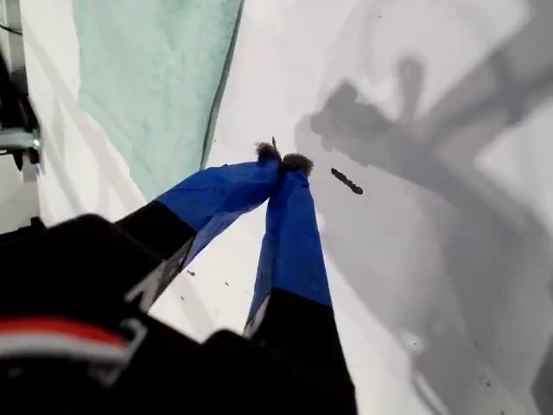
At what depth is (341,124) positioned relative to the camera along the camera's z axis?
6.11 inches

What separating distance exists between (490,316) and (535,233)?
3.1 cm

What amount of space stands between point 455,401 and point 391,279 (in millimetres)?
46

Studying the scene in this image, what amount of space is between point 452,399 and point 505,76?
10.9 cm

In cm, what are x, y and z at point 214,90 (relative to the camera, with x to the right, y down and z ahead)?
(-3.0, -5.9, 21.2)

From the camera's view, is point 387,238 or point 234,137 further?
point 234,137

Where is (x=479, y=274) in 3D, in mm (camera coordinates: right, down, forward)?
(62, 20, 130)

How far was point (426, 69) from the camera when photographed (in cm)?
12.5

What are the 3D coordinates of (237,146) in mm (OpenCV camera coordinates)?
(-18, -31, 212)

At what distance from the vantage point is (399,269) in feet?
0.499

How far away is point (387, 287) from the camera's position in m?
0.159

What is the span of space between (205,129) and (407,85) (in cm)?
12.4

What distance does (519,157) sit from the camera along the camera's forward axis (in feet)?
0.366

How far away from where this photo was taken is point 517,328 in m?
0.125

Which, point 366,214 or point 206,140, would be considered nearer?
point 366,214

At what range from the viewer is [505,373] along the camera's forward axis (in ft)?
0.432

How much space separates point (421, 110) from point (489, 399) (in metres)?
0.095

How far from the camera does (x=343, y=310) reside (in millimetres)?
181

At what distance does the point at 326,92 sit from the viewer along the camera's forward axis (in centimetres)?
15.7

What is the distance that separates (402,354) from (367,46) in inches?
4.44

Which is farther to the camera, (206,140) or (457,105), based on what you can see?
(206,140)
